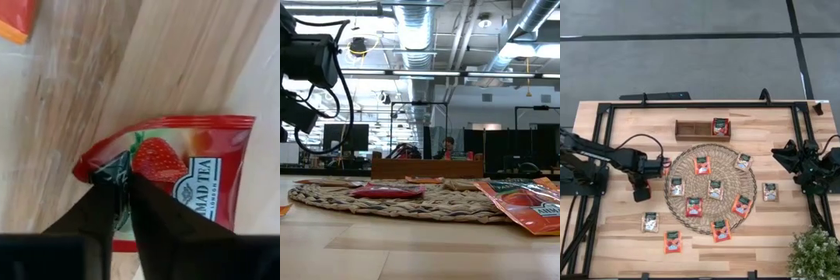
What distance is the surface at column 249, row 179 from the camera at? 4.5 in.
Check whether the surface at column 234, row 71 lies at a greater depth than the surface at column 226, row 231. Yes.
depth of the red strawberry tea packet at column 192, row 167 3.9 in.
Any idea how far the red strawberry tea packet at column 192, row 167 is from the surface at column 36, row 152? 2.3 in.
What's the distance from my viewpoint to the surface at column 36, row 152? 3.6 in.
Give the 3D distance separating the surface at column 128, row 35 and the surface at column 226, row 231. 2.5 in.
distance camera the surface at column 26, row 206 3.9 in.
